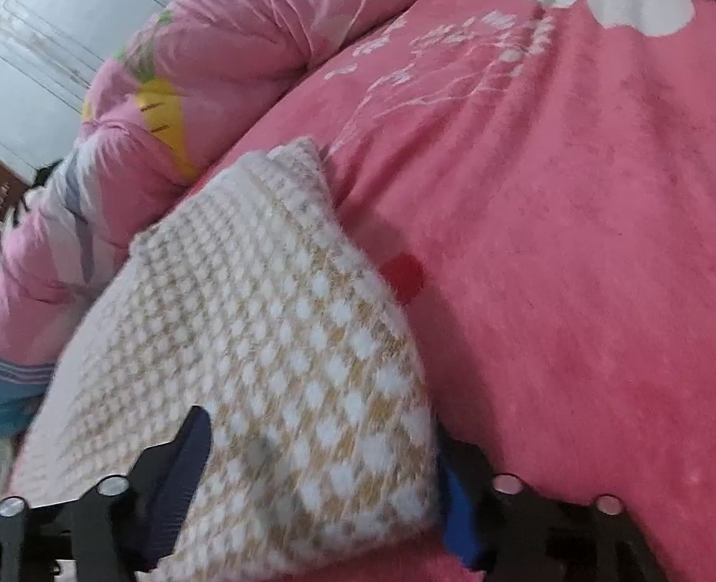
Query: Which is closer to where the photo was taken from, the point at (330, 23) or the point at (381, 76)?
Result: the point at (381, 76)
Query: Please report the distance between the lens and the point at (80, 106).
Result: 1615mm
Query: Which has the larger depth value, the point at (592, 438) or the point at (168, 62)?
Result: the point at (168, 62)
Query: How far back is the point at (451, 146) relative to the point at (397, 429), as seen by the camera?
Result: 91mm
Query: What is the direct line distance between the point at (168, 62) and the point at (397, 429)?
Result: 588mm
